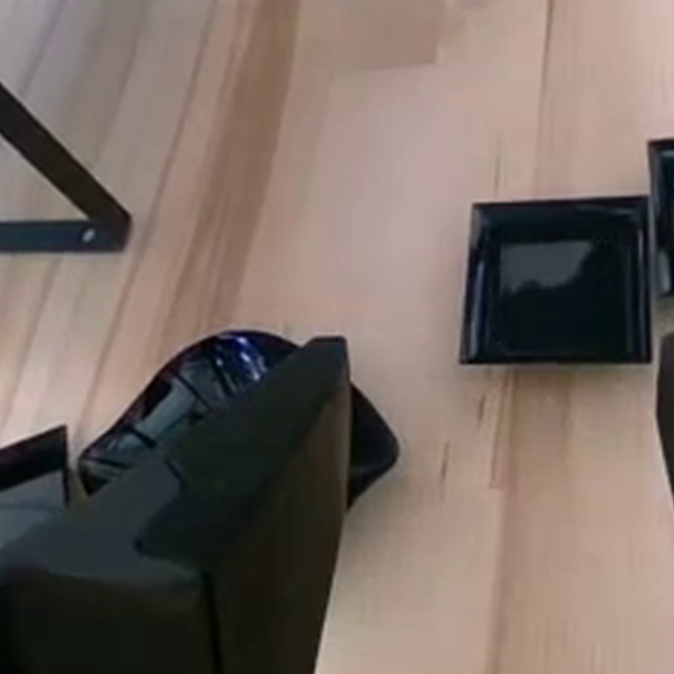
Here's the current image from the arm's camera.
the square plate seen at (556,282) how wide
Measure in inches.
2.4 inches
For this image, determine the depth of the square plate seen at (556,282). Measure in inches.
12.8 inches
